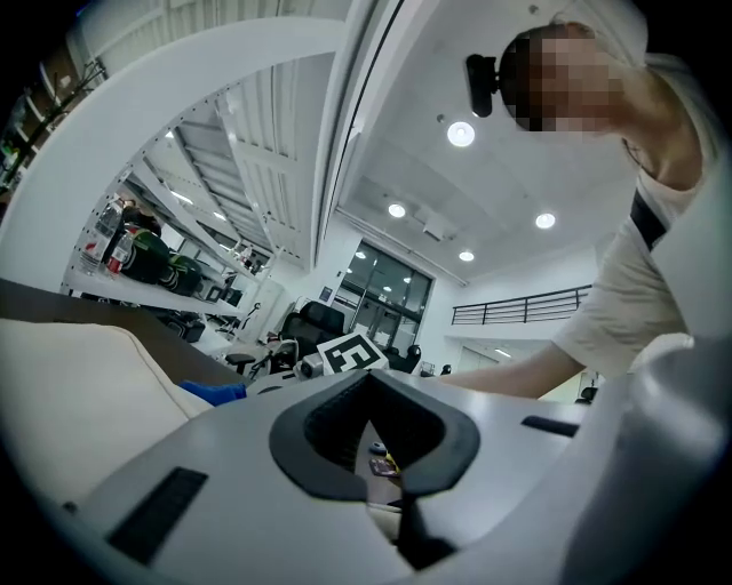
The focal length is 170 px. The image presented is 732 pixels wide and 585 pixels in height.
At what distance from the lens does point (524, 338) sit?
3552 mm

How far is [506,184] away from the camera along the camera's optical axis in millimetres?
3522

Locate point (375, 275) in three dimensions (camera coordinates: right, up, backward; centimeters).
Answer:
(34.5, 37.9, -633.1)

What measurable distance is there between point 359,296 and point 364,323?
3.177ft

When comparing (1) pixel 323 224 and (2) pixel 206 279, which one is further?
(1) pixel 323 224

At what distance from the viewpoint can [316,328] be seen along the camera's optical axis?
1.222m

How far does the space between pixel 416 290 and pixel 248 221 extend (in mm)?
6233

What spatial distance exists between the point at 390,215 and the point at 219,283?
19.893 ft

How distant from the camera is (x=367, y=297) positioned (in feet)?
19.953

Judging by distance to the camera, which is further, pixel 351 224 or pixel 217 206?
pixel 351 224

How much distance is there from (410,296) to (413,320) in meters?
0.940

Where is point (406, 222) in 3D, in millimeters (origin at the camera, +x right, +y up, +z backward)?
(1503, 2396, -6140)

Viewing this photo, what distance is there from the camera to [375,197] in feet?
19.122

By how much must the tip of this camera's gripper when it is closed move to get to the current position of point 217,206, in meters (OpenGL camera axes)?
(-1.481, 0.849, -1.196)

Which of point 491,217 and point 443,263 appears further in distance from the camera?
point 443,263

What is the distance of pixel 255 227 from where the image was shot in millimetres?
1483

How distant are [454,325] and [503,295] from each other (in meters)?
2.157

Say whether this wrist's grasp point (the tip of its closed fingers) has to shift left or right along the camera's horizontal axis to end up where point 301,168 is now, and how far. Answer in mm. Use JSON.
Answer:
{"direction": "left", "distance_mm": 721}

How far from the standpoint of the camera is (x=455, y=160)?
3700 mm

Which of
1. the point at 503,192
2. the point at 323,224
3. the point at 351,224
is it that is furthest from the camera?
the point at 351,224

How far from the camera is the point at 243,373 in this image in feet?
2.742

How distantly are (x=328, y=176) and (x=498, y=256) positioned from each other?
6620 mm

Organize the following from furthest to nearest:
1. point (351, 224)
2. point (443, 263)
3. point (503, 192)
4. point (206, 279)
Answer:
1. point (443, 263)
2. point (351, 224)
3. point (503, 192)
4. point (206, 279)

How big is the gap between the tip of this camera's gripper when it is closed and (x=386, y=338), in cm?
616.9

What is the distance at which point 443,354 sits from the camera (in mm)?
6032

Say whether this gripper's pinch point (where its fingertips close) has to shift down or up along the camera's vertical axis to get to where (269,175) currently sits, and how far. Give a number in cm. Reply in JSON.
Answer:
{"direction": "up", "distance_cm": 175.5}

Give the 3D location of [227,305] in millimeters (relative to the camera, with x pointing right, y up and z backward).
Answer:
(-1489, -210, -1547)
